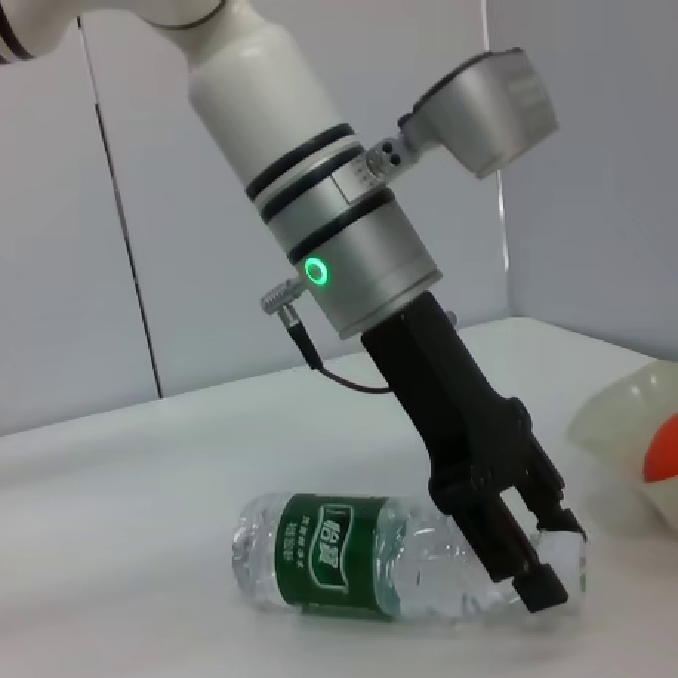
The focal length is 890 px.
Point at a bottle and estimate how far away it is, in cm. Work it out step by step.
Pixel: (391, 558)
Edge pixels: (405, 617), (413, 499)
Size in pixels = sqrt((413 - 405)^2 + (617 - 499)^2) = 118 px
True size: about 5.8 cm
Distance from the camera = focal length * true size / size in pixels = 890 * 5.8 / 118 = 43.7 cm
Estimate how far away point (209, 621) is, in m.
0.49
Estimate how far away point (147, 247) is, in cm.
87.0
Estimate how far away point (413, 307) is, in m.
0.39
